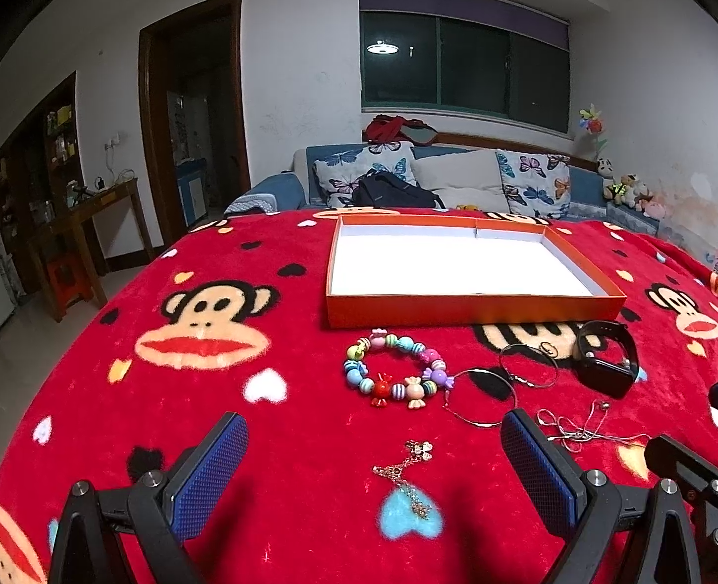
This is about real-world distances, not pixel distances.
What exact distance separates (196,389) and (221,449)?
0.428ft

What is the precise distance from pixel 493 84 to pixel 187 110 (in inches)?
138.53

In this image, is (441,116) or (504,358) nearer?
(504,358)

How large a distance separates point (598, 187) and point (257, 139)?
2.500 m

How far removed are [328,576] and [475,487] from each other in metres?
0.084

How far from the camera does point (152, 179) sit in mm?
1855

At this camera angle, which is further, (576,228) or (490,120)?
(490,120)

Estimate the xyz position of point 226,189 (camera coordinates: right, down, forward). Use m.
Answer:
(-1.652, -1.306, 3.417)

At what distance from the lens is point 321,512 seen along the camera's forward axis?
0.115 meters

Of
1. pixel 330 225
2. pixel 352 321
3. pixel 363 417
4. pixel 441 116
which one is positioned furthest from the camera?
pixel 441 116

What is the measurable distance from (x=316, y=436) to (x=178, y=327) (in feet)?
0.594

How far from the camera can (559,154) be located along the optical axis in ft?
6.992

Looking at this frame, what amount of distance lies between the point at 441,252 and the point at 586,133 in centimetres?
290.7

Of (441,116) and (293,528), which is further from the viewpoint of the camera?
(441,116)

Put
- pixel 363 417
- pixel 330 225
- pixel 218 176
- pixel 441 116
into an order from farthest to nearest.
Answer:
pixel 218 176, pixel 441 116, pixel 330 225, pixel 363 417

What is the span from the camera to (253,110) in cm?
168.3

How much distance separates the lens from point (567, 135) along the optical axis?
7.020 feet

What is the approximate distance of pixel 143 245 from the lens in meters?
2.104

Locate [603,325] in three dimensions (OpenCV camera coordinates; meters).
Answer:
(0.228, 0.024, 0.216)

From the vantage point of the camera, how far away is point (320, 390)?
18.5 cm

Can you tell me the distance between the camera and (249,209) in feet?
3.968

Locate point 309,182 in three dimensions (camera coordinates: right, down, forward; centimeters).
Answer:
(-30.7, -68.1, 179.7)

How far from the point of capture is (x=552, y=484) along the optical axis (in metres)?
0.057
